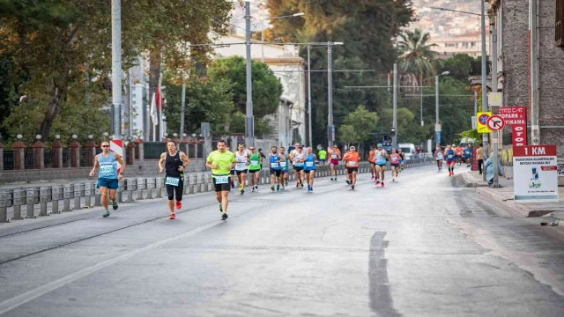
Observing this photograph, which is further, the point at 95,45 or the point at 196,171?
the point at 196,171

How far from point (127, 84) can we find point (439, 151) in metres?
21.2

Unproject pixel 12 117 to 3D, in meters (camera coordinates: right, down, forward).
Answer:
(-13.74, -2.09, 56.19)

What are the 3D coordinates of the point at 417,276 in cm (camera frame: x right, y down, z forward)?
(156, 137, 1272)

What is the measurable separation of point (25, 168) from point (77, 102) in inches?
263

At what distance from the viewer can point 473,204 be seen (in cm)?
3069

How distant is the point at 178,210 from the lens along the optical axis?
26844 millimetres

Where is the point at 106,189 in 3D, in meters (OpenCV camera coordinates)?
(-3.97, 0.71, 24.84)

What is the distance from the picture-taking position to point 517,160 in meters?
27.6

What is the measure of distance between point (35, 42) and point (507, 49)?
2155cm

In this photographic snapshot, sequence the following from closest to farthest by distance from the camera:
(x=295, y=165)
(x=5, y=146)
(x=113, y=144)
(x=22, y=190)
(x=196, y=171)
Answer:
1. (x=22, y=190)
2. (x=113, y=144)
3. (x=295, y=165)
4. (x=5, y=146)
5. (x=196, y=171)

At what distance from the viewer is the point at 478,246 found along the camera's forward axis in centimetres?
1698

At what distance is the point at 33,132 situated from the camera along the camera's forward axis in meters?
56.7

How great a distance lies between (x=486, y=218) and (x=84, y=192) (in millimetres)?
11894

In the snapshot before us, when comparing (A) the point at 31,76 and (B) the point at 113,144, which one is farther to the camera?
(A) the point at 31,76

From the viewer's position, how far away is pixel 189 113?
79375mm

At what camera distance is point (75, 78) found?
51.0 meters

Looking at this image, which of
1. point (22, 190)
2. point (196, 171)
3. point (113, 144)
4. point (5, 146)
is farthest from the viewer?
point (196, 171)

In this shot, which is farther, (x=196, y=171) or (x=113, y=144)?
(x=196, y=171)

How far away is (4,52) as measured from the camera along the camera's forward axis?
4941cm

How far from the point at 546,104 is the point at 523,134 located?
731 centimetres

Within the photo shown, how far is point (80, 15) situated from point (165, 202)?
16.2 meters

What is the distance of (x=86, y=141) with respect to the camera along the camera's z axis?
6003cm
